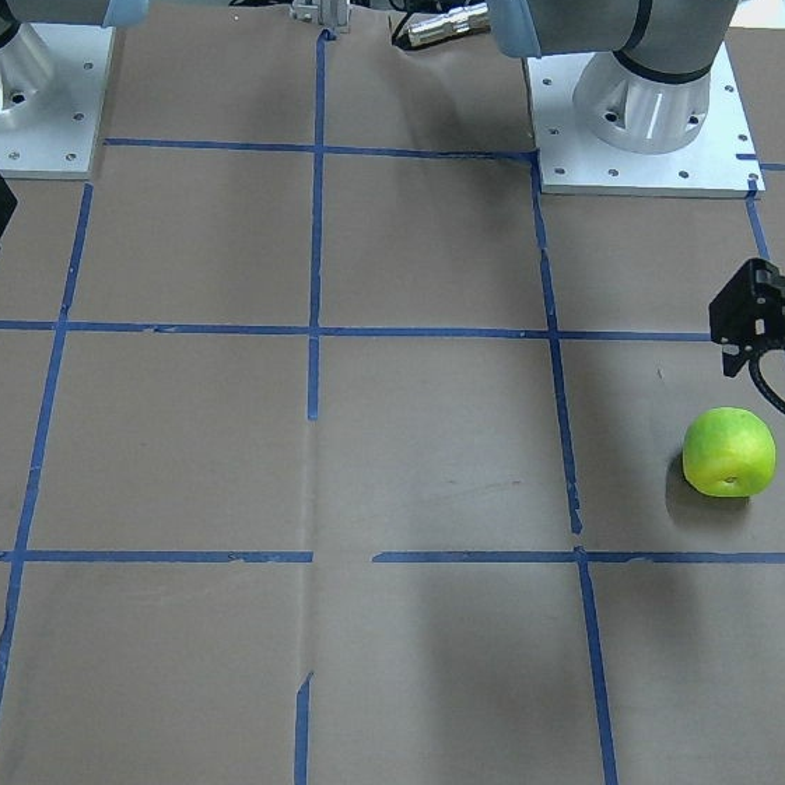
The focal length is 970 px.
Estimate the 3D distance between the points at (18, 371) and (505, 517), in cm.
48.2
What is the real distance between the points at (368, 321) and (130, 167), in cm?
32.4
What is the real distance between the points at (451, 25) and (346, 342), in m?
0.466
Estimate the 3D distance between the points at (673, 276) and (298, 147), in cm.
43.3
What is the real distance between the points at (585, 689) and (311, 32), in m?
0.814
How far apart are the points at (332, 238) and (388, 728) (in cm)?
50.5
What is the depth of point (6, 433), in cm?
89.9
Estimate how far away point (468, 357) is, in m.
0.960
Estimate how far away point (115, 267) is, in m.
0.994
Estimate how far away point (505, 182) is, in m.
1.084
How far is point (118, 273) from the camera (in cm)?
99.1
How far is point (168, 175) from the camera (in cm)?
105.8
